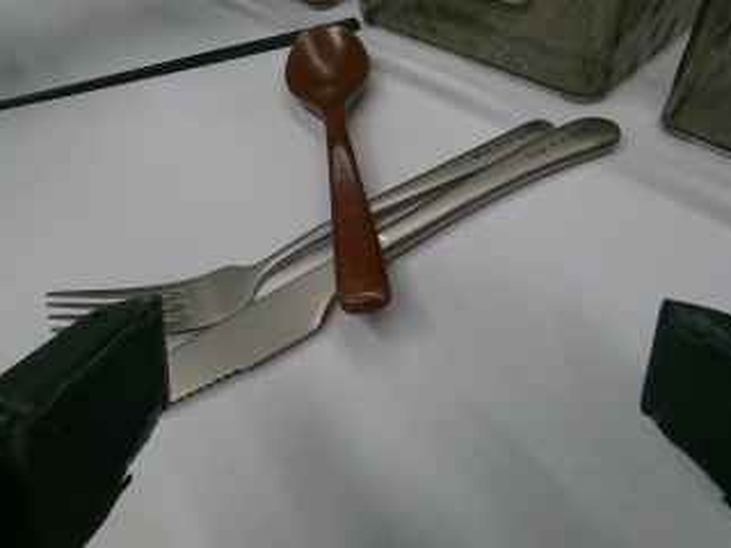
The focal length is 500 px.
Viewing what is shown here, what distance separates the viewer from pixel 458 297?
0.518 ft

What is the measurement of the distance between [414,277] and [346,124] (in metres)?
0.081

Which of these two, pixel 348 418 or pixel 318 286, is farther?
pixel 318 286

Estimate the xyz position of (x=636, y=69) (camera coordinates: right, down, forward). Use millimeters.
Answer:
(117, -89, 216)

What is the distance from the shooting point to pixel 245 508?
12.7cm

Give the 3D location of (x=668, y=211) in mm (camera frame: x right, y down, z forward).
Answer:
(101, -21, 167)

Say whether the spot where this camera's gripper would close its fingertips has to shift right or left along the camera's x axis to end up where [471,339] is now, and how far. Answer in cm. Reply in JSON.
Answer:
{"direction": "right", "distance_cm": 2.5}

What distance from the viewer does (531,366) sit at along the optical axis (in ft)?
0.460

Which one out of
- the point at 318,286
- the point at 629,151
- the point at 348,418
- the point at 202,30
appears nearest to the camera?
the point at 348,418

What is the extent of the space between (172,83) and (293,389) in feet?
0.688

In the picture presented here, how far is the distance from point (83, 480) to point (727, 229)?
183 mm

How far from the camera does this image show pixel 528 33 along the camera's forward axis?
207 millimetres

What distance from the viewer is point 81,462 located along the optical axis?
0.061 metres

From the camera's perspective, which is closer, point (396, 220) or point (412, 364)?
point (412, 364)

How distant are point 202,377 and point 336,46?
0.161 m

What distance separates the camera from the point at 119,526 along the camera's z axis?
0.422 ft

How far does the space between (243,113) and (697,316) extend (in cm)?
22.1

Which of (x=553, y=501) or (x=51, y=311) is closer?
(x=553, y=501)

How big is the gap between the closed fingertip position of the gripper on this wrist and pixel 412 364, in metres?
0.040

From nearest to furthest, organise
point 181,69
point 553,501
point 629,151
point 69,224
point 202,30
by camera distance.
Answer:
point 553,501, point 629,151, point 69,224, point 181,69, point 202,30

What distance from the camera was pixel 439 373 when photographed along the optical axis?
0.469 ft

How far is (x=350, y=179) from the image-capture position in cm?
18.1

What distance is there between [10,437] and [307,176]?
0.166 meters

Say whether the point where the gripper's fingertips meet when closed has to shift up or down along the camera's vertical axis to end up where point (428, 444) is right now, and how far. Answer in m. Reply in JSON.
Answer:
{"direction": "down", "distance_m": 0.038}

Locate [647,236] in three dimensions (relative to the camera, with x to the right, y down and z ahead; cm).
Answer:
(9.1, -1.2, 16.2)

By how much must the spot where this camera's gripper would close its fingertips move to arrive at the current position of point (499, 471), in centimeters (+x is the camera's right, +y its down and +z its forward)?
(2.7, 4.3, 1.2)

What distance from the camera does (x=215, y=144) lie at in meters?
0.231
